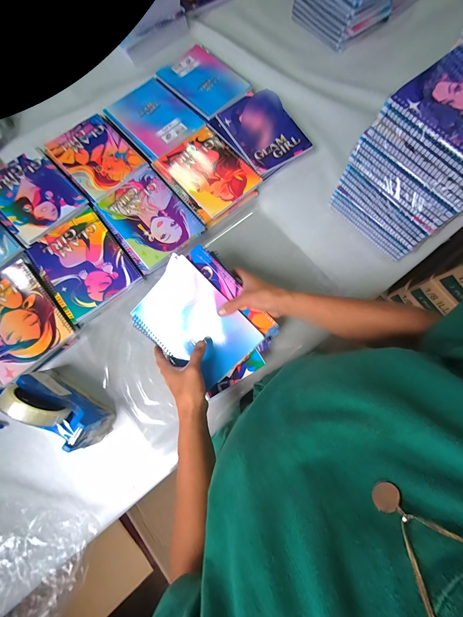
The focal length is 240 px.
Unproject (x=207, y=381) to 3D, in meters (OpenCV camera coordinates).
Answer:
(-0.040, 0.124, 0.416)

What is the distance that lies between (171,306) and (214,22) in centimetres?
84.9

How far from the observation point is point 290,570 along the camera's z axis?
0.152 metres

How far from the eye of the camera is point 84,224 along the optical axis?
20.39 inches

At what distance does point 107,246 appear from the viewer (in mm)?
506

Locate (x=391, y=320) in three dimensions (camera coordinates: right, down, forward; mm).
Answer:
(215, 16, 330)

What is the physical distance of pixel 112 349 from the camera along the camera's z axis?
49.4cm

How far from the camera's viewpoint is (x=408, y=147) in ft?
1.188

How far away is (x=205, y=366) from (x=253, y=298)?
5.74 inches

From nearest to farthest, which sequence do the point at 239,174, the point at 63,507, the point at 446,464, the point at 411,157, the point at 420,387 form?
the point at 446,464 → the point at 420,387 → the point at 411,157 → the point at 63,507 → the point at 239,174

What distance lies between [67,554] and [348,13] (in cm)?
129.4

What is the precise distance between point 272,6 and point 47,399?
3.825ft

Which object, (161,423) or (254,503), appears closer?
(254,503)

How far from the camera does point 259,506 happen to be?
0.189m

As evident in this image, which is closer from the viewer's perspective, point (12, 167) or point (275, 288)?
point (275, 288)

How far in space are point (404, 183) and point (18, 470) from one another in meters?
0.832

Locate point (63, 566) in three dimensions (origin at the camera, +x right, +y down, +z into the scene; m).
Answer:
(-0.268, 0.412, 0.391)

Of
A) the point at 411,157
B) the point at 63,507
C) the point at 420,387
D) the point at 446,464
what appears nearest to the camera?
the point at 446,464

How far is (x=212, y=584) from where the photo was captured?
183mm

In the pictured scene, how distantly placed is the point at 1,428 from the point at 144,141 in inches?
26.05

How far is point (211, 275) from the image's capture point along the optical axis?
421 millimetres

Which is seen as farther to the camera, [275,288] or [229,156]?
[229,156]

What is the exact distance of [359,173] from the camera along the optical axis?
18.13 inches
